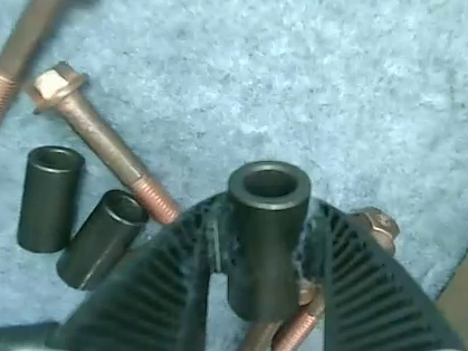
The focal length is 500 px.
**For the slowest grab of the smooth black tubular sleeve near (54, 167), should the gripper parked at the left or right edge of the picture be used?**
right

**Suppose the picture is rotated 270 degrees counterclockwise. Is the smooth black tubular sleeve near (54, 167) then in the top or bottom half?**
top

